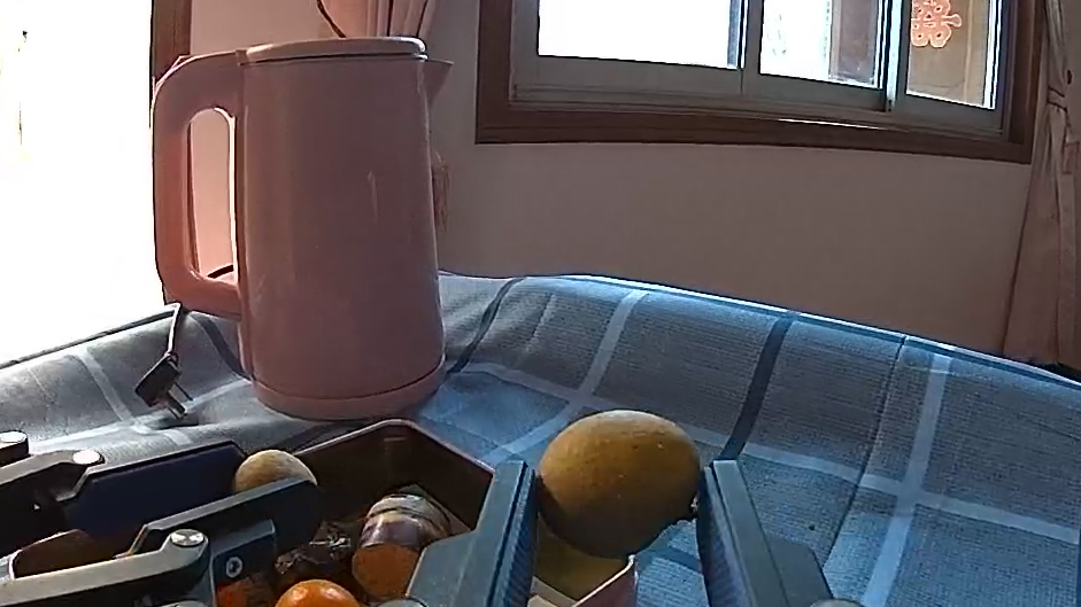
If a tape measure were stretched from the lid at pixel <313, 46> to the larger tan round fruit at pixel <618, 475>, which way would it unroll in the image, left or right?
Right

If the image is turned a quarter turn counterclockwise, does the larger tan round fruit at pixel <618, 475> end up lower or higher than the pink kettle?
Higher

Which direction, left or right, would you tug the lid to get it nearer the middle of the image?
Right

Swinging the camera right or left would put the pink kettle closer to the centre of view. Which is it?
Left

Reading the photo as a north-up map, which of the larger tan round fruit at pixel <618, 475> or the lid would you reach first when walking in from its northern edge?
The lid

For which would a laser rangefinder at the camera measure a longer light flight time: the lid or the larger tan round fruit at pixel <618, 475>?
The lid

